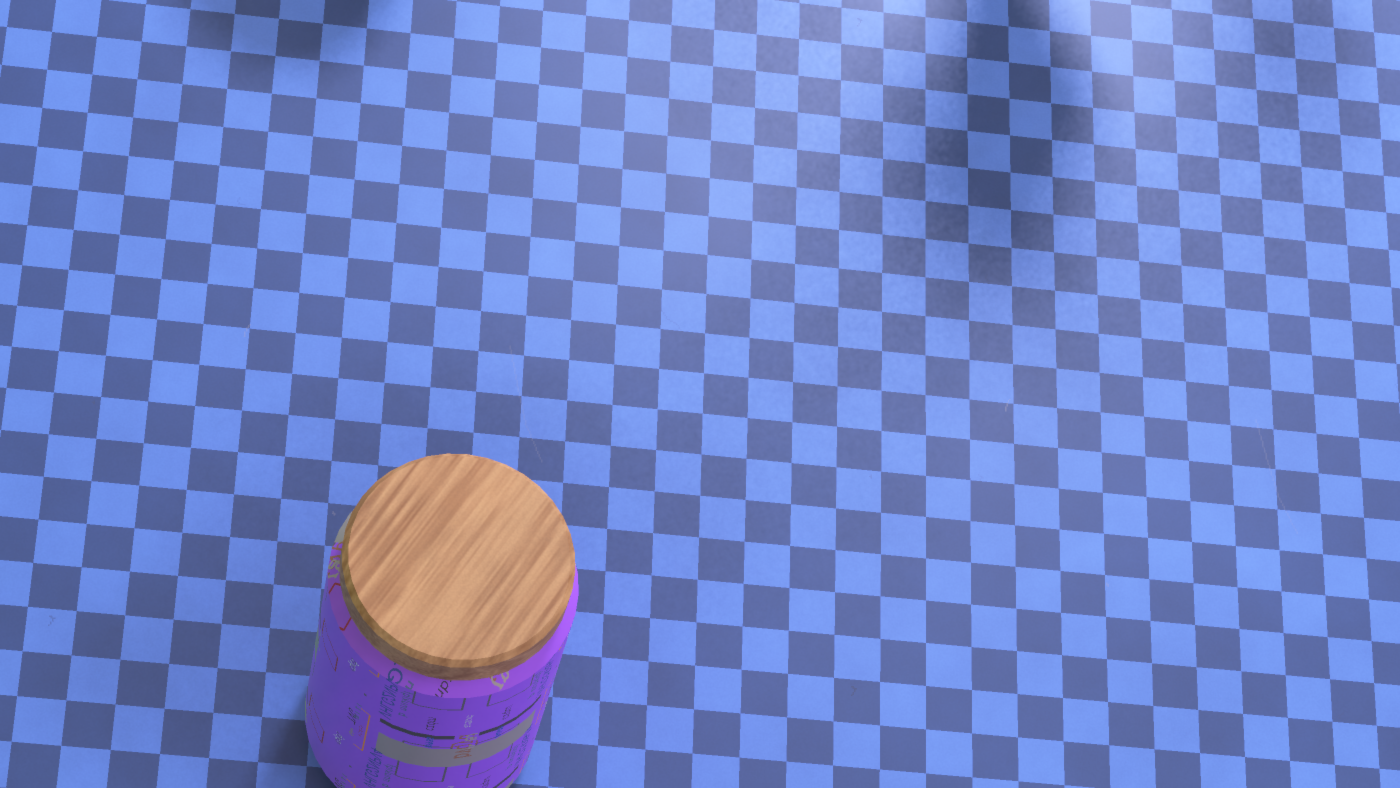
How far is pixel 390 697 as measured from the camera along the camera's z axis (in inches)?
48.21

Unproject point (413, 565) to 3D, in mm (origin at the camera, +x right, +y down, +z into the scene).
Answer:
(-94, 56, 1211)

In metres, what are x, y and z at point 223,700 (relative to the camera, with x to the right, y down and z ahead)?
(-0.172, 0.111, 1.333)

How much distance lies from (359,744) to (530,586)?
4.03 inches

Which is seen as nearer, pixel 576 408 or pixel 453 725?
pixel 453 725

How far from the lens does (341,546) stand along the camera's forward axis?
1.228m

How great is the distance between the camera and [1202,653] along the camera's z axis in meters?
1.405

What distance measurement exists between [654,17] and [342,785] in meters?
0.361

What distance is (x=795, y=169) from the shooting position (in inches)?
58.01

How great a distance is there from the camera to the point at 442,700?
3.987 feet

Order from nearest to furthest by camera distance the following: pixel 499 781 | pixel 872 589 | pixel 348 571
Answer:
1. pixel 348 571
2. pixel 499 781
3. pixel 872 589

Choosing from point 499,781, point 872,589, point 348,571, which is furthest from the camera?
point 872,589

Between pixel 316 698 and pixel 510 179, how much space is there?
0.843ft

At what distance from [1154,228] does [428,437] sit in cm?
31.2

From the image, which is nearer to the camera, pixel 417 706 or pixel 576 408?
pixel 417 706

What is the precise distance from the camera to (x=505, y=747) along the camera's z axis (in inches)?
50.20

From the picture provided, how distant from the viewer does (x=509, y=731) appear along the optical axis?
1.261 metres

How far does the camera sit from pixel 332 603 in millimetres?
1221

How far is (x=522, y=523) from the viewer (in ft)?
4.016

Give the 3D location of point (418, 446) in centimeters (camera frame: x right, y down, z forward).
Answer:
(-10.6, 2.0, 139.1)

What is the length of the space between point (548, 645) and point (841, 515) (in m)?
0.213

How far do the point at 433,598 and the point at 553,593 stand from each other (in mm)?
40

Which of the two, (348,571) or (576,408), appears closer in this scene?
(348,571)
